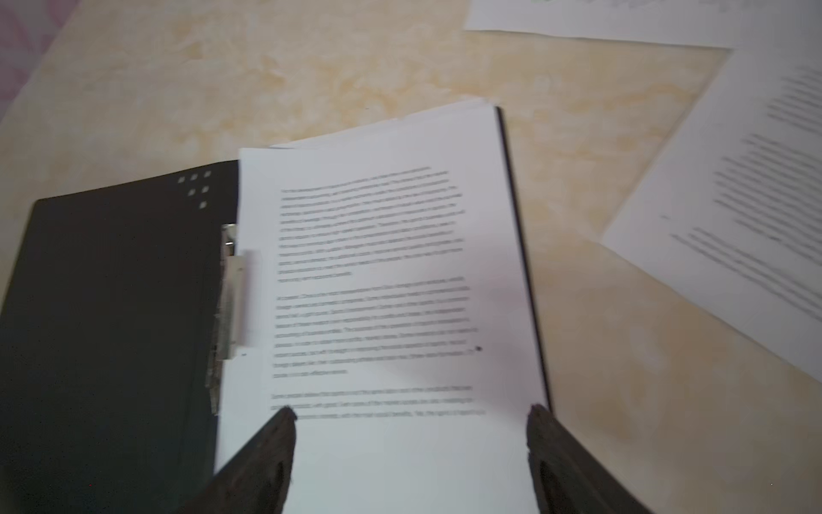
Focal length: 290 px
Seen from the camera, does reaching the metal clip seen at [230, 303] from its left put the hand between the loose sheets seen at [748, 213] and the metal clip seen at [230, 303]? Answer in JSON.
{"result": "no"}
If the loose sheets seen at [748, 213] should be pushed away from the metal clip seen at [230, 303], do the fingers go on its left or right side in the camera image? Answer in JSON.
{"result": "left"}
